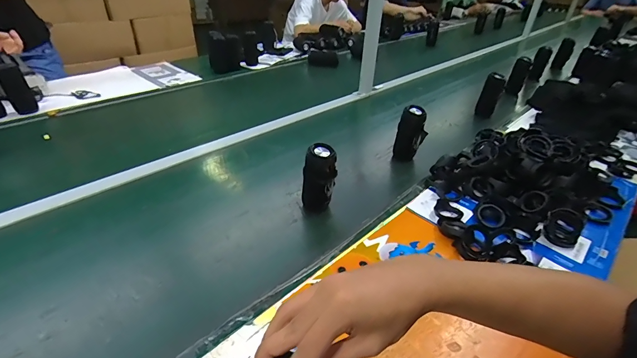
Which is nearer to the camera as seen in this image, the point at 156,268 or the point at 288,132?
the point at 156,268

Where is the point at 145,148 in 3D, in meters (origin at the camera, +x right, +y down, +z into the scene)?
(-0.762, -0.133, 1.493)

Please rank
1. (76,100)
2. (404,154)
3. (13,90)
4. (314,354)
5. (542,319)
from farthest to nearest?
(76,100) → (13,90) → (404,154) → (542,319) → (314,354)

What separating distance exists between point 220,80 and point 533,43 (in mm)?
1955

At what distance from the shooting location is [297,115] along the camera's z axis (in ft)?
4.025

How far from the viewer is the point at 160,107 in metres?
1.456

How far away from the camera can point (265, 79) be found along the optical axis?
1.679m

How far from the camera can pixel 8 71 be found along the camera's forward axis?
1.085 meters

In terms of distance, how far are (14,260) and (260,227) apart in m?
0.438

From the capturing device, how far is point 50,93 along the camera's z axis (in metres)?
1.270

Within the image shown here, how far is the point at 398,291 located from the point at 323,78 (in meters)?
1.758

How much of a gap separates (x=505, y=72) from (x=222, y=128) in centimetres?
177.0

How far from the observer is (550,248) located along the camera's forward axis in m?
0.682

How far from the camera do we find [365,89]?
1.426 metres

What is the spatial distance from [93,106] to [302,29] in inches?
52.01

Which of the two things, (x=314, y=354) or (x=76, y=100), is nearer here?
(x=314, y=354)

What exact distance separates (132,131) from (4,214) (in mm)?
750

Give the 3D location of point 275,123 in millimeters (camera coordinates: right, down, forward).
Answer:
(-143, -186, 1138)

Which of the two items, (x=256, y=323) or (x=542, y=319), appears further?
(x=256, y=323)

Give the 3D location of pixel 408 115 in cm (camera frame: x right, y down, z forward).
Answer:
(24.3, -17.1, 91.2)

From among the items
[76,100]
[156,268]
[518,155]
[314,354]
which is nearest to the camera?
[314,354]

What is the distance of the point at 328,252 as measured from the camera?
0.662 meters

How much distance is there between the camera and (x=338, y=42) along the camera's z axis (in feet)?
6.781
